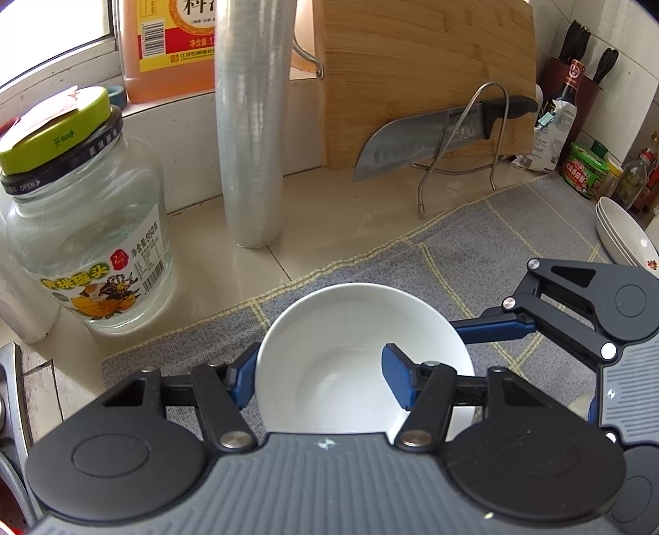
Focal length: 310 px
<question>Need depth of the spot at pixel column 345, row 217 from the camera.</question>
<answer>11.3 in</answer>
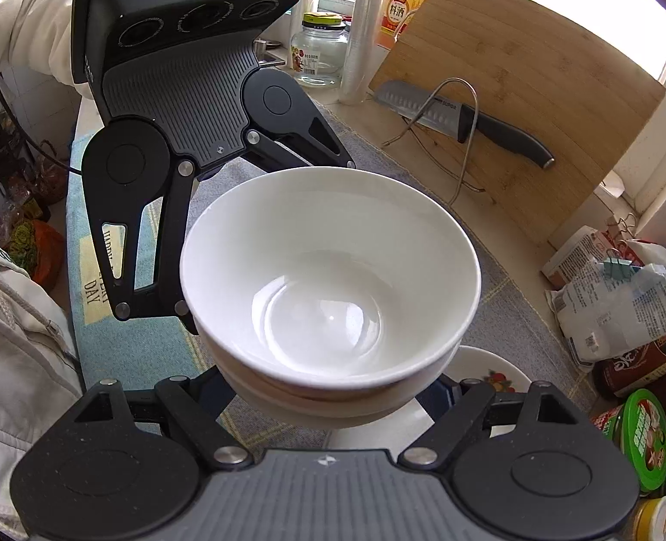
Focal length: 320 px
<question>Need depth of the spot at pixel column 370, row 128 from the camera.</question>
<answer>18.9 in</answer>
